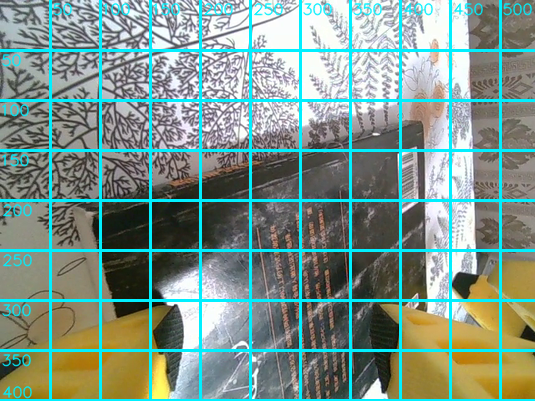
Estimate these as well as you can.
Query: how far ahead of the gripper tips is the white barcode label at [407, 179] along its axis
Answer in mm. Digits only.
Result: 121
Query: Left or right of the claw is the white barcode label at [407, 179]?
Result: right
